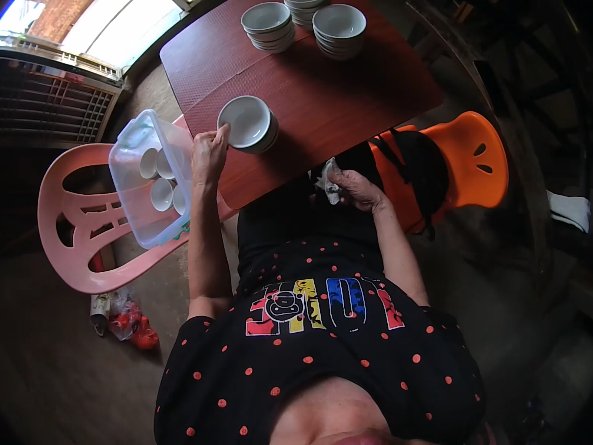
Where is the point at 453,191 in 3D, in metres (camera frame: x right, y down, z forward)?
(0.516, -0.100, 0.614)

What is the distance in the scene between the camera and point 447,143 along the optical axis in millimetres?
572

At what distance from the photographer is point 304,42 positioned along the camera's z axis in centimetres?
40.7

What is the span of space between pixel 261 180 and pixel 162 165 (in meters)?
0.315

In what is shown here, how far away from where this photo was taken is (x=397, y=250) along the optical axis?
41.8 centimetres

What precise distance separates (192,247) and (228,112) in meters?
0.248

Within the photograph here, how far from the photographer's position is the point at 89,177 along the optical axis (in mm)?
1089

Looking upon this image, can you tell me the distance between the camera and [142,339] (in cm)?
113.2

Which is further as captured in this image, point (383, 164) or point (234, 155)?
point (383, 164)

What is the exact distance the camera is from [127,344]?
1.083 metres

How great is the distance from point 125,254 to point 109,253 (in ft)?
0.406

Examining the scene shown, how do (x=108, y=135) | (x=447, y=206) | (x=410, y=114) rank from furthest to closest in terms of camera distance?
(x=108, y=135) > (x=447, y=206) > (x=410, y=114)

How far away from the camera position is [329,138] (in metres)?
0.456

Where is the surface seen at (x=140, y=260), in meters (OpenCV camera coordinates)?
(-0.421, 0.107, 0.508)

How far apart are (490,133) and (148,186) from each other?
988mm

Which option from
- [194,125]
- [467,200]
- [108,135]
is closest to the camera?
[194,125]

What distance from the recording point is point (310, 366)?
19.0 centimetres

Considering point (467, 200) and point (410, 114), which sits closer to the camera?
point (410, 114)

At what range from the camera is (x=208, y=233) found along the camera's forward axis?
13.81 inches

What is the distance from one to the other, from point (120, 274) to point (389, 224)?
660mm

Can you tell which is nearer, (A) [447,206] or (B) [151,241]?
(B) [151,241]

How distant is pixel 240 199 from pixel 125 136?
395 mm

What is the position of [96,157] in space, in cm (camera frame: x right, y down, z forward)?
(-66.0, -21.2, 51.2)
